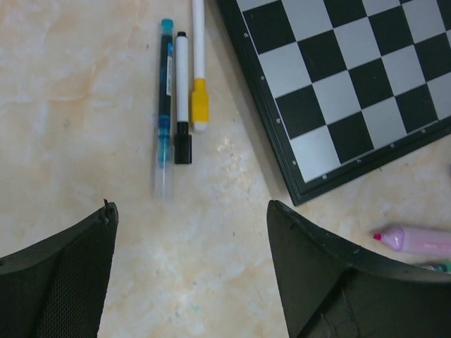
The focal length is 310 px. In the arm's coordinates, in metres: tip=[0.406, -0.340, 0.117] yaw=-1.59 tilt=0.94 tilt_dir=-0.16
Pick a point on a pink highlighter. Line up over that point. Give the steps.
Pink highlighter: pixel (408, 239)
Going straight down, the gripper lands at: (172, 200)
Offset right in the picture ≈ 0.212 m
Offset up in the picture ≈ -0.037 m
Picture right, in the arm's axes = (cos(yaw), sin(yaw)) = (cos(-1.59), sin(-1.59)) = (-0.019, -1.000)
Picture up, in the arm's axes = (-sin(yaw), cos(yaw)) = (1.000, -0.019)
Move = offset right * picture right + offset up * picture up = 0.212 * (-0.019, -1.000) + (-0.037) * (1.000, -0.019) = (-0.041, -0.211) m
Target = tip + move = (0.406, -0.340) + (-0.041, -0.211) = (0.365, -0.551) m
Distance to move = sqrt((-0.041)^2 + (-0.211)^2) = 0.215 m
Lined up to begin with (within 0.02 m)? 0.215 >= 0.02, so no
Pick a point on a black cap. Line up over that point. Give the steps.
Black cap: pixel (182, 140)
Going straight down, the gripper lands at: (172, 200)
Offset right in the picture ≈ 0.005 m
Offset up in the picture ≈ 0.046 m
Picture right, in the arm's axes = (cos(yaw), sin(yaw)) = (cos(-1.59), sin(-1.59)) = (-0.019, -1.000)
Picture up, in the arm's axes = (-sin(yaw), cos(yaw)) = (1.000, -0.019)
Move = offset right * picture right + offset up * picture up = 0.005 * (-0.019, -1.000) + 0.046 * (1.000, -0.019) = (0.046, -0.006) m
Target = tip + move = (0.406, -0.340) + (0.046, -0.006) = (0.452, -0.346) m
Distance to move = sqrt(0.046^2 + (-0.006)^2) = 0.046 m
Lined up to begin with (within 0.02 m)? 0.046 >= 0.02, so no
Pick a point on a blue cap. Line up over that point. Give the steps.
Blue cap: pixel (168, 22)
Going straight down, the gripper lands at: (172, 200)
Offset right in the picture ≈ -0.007 m
Offset up in the picture ≈ 0.139 m
Picture right, in the arm's axes = (cos(yaw), sin(yaw)) = (cos(-1.59), sin(-1.59)) = (-0.019, -1.000)
Picture up, in the arm's axes = (-sin(yaw), cos(yaw)) = (1.000, -0.019)
Move = offset right * picture right + offset up * picture up = -0.007 * (-0.019, -1.000) + 0.139 * (1.000, -0.019) = (0.139, 0.004) m
Target = tip + move = (0.406, -0.340) + (0.139, 0.004) = (0.545, -0.336) m
Distance to move = sqrt(0.139^2 + 0.004^2) = 0.139 m
Lined up to begin with (within 0.02 m)? 0.139 >= 0.02, so no
